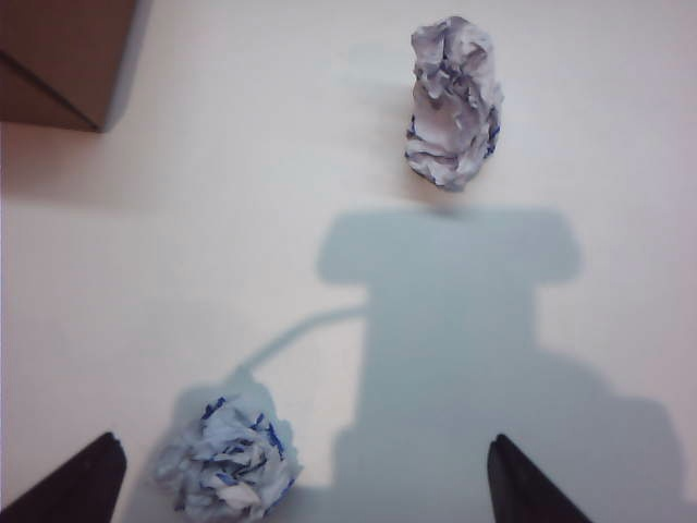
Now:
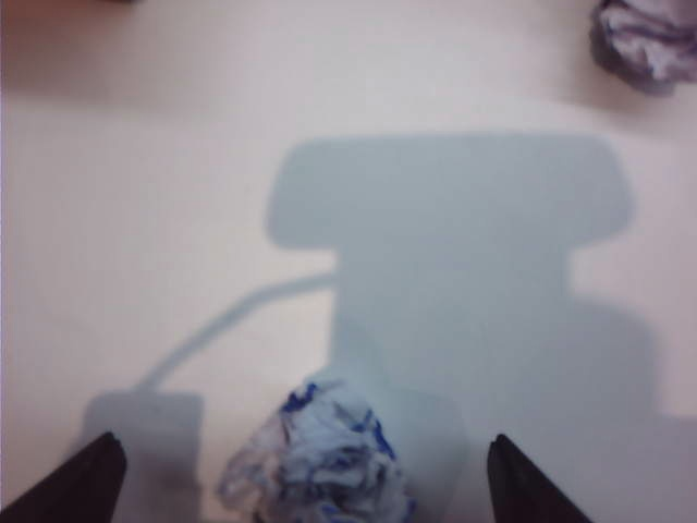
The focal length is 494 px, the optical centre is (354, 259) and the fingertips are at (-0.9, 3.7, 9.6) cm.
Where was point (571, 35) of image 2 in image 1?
[395, 153]
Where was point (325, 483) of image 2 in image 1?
[223, 461]
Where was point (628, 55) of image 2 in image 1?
[419, 170]
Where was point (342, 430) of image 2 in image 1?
[239, 427]
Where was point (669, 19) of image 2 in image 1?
[443, 147]
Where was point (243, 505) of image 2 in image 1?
[172, 483]
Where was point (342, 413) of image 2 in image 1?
[240, 416]
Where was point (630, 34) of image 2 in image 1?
[422, 156]
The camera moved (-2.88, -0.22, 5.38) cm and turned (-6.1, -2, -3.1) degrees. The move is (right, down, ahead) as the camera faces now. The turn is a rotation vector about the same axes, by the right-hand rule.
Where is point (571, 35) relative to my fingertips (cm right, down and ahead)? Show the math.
Match in image 1: (395, 153)
Lens distortion: small
With the camera's turn undone = (395, 153) rotated by (6.1, 2, 3.1) degrees = (421, 99)
Disparity in x = 421 - 571 = -150 px
Pixels from centre = 421 - 354 = 67 px
Depth = (focal length * move right - pixels from centre * move ahead) / disparity = (494 * (-2.88) - 67 * 5.38) / (-150) = (-1422.72 - 360.46) / (-150) = -1783.18 / (-150) = 11.9 cm
Right of the camera = (x - centre x) * depth / focal length = (571 - 354) * 11.9 / 494 = 5.2 cm
Down from the camera = (y - centre y) * depth / focal length = (35 - 259) * 11.9 / 494 = -5.4 cm
Offset = (right, down, depth) - fingertips = (5.2, -5.4, 11.9) - (-0.9, 3.7, 9.6) = (6.1, -9.1, 2.3) cm
Between the fingers? no
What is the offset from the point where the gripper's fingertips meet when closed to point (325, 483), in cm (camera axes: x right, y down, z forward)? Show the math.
Match in image 1: (223, 461)
Lens distortion: small
With the camera's turn undone = (223, 461) rotated by (6.1, 2, 3.1) degrees = (237, 394)
Disparity in y = 394 - 483 = -89 px
Pixels from centre = 394 - 259 = 135 px
Depth = (focal length * move down - pixels from centre * move ahead) / disparity = (494 * (-0.22) - 135 * 5.38) / (-89) = (-108.68 - 726.3) / (-89) = -834.98 / (-89) = 9.4 cm
Right of the camera = (x - centre x) * depth / focal length = (325 - 354) * 9.4 / 494 = -0.6 cm
Down from the camera = (y - centre y) * depth / focal length = (483 - 259) * 9.4 / 494 = 4.3 cm
Offset = (right, down, depth) - fingertips = (-0.6, 4.3, 9.4) - (-0.9, 3.7, 9.6) = (0.3, 0.6, -0.2) cm
Between the fingers? yes
